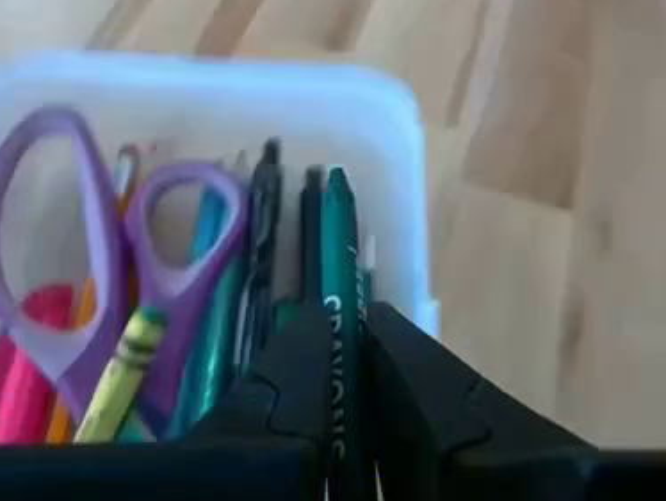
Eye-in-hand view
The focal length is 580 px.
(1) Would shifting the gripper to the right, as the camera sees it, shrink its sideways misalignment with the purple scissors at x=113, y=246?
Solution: no
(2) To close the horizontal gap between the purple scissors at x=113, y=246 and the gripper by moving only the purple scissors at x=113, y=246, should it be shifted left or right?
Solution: right
